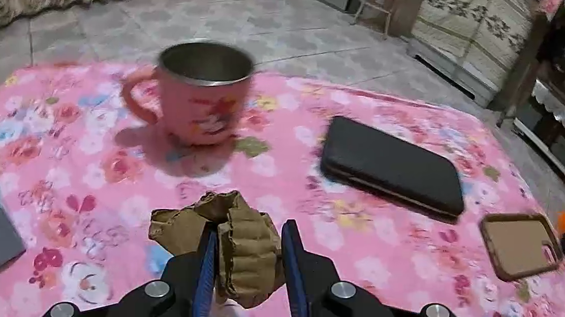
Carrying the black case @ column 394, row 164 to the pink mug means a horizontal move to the left in the frame.
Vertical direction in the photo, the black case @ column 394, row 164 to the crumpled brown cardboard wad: down.
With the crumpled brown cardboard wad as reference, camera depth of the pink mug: farther.
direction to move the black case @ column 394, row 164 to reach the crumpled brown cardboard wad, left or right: left
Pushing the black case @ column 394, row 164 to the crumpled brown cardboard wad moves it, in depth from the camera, closer
